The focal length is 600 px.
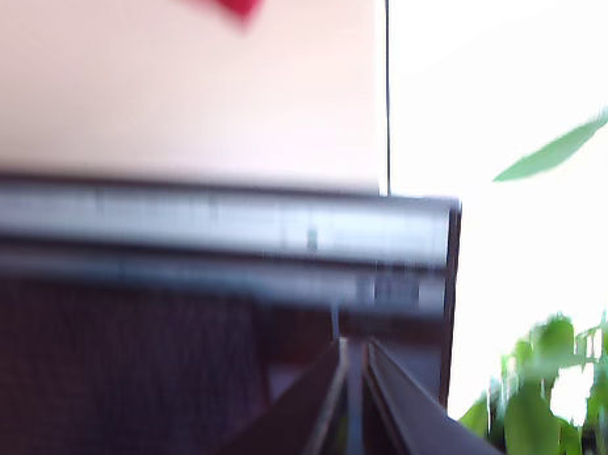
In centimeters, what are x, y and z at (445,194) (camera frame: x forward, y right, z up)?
(25.5, 6.1, 1.4)

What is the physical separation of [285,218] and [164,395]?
0.159 meters

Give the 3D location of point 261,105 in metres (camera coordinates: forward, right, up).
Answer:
(0.383, -0.027, 0.078)

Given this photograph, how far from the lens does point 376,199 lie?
25.9 centimetres

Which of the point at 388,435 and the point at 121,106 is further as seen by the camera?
the point at 121,106

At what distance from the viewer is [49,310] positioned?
0.345 meters

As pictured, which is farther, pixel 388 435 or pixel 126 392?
pixel 126 392

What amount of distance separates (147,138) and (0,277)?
0.421ft

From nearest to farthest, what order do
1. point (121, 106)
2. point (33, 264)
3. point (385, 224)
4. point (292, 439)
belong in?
point (292, 439)
point (385, 224)
point (33, 264)
point (121, 106)

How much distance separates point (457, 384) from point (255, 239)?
0.440ft

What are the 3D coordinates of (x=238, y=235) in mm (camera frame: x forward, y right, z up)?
(286, -31, -4)

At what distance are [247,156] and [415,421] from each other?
329 millimetres

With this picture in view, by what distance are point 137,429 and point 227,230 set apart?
0.181m

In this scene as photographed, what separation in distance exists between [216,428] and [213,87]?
8.39 inches

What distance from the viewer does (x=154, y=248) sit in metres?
0.303

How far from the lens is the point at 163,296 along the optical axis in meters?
0.320

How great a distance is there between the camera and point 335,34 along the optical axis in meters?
0.349

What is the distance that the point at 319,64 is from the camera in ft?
1.183

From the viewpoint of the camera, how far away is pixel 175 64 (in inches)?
14.87

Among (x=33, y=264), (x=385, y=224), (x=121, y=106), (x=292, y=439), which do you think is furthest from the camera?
(x=121, y=106)

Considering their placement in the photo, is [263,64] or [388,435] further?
[263,64]

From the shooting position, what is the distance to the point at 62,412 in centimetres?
40.0

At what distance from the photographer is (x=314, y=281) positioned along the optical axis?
0.955ft
